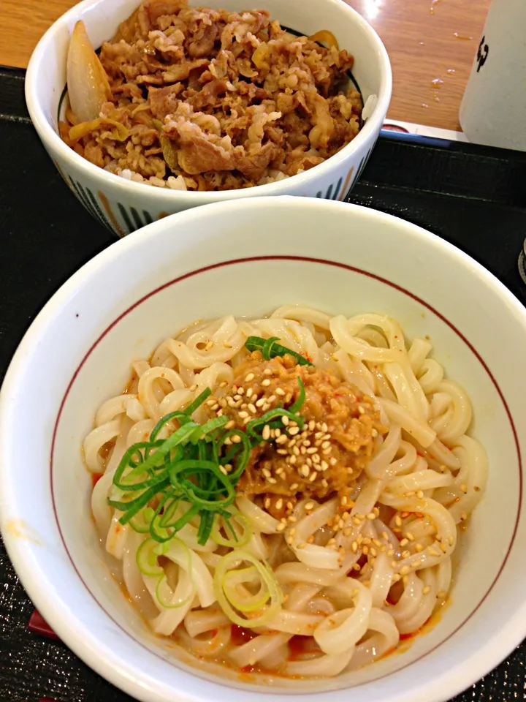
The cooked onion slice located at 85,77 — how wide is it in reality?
roughly 0.017 m
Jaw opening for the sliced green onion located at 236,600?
roughly 0.019 m
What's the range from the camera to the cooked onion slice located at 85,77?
roughly 0.355 m
